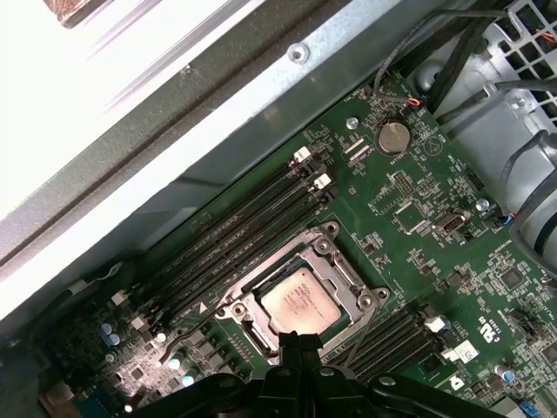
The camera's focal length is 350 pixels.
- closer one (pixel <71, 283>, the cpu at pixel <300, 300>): Pixel <71, 283>
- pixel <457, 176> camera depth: 22.4cm
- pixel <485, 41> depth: 22.8cm
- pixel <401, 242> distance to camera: 22.8cm
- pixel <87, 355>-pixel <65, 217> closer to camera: Pixel <65, 217>
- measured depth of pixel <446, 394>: 9.4cm
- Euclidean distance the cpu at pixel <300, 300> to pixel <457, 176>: 13.1cm
